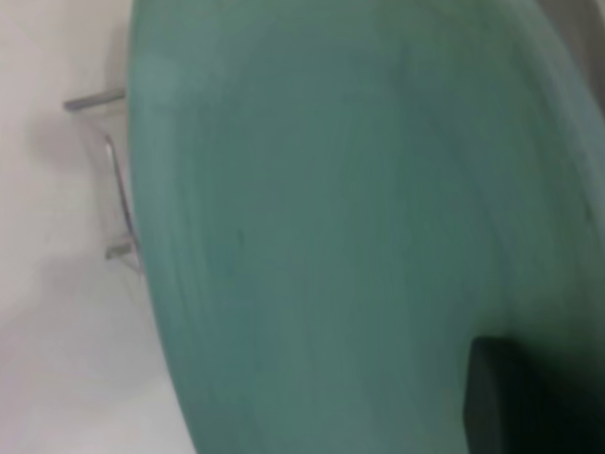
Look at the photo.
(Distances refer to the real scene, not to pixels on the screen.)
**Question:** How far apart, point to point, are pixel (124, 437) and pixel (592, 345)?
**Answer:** 33.6 cm

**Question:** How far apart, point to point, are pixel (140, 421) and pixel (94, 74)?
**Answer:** 21.5 cm

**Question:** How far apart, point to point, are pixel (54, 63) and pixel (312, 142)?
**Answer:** 21.0 cm

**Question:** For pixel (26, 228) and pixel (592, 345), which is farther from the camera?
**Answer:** pixel (26, 228)

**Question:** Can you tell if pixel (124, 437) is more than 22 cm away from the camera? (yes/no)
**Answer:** yes

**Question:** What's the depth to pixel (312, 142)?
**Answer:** 19.2 cm

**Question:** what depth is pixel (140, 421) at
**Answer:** 38.2 cm

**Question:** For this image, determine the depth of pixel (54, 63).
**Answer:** 33.5 cm

